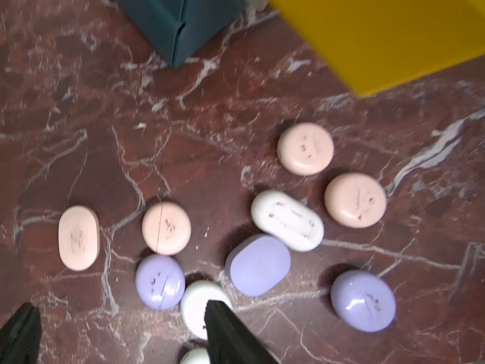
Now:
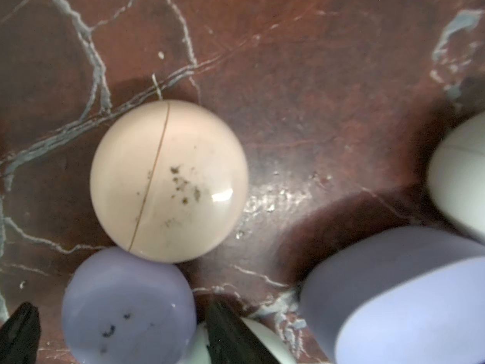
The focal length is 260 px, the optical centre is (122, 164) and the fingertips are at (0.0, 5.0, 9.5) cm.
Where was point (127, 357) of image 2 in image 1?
[162, 290]
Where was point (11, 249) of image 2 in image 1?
[113, 263]
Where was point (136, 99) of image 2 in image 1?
[153, 202]
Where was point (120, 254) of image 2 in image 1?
[153, 255]
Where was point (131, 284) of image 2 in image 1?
[158, 263]
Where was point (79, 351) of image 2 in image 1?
[143, 294]
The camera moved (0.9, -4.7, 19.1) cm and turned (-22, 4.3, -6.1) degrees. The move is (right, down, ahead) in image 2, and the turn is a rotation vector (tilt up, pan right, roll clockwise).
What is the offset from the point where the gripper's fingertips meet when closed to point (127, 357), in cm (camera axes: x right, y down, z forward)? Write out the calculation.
In image 1: (162, 290)
Lens distortion: small
With the camera's turn undone = (162, 290) rotated by (22, -4.3, 6.1) degrees = (132, 183)
Parallax in y = 183 - 357 = -174 px
Pixels from centre = 183 - 164 = 19 px
Depth = (focal length * move down - pixels from centre * move ahead) / parallax = (260 * (-4.7) - 19 * 19.1) / (-174) = (-1222 - 362.9) / (-174) = -1584.9 / (-174) = 9.1 cm
Right of the camera ≈ 0.2 cm
Down from the camera ≈ 6.3 cm
Offset = (right, down, depth) - fingertips = (0.2, 6.3, 9.1) - (0.0, 5.0, 9.5) = (0.2, 1.3, -0.4) cm
Between the fingers? yes
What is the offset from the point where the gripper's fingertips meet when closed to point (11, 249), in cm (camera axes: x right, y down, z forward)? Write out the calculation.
In image 1: (113, 263)
Lens distortion: small, but non-square pixels can throw off triangulation
Depth ≈ 10.6 cm
Right of the camera ≈ -4.5 cm
Down from the camera ≈ 3.2 cm
Offset = (right, down, depth) - fingertips = (-4.5, 3.2, 10.6) - (0.0, 5.0, 9.5) = (-4.5, -1.8, 1.1) cm
Between the fingers? no
